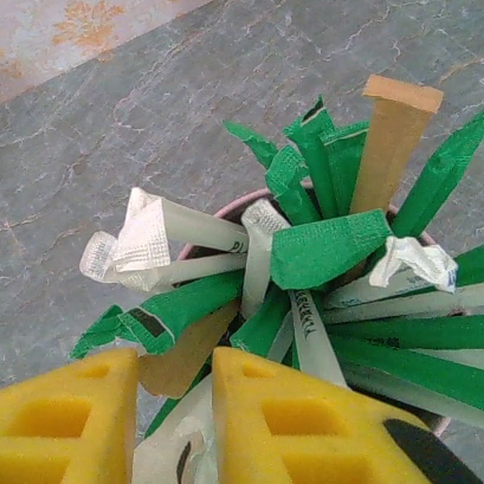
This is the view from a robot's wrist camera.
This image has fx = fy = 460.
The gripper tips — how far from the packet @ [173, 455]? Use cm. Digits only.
2.2
